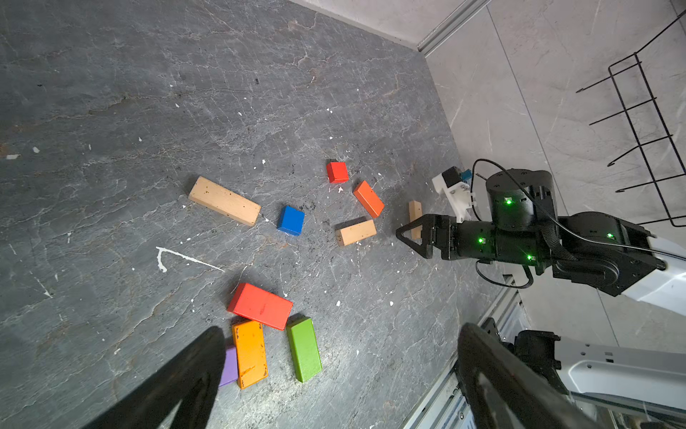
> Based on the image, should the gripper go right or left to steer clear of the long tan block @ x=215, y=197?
right
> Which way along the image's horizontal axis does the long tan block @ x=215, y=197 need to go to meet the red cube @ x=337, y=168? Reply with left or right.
right
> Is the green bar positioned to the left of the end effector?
Yep
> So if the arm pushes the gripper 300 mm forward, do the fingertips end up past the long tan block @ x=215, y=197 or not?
Yep
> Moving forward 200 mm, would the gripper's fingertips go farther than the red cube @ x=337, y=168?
Nope
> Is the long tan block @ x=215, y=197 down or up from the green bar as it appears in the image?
up
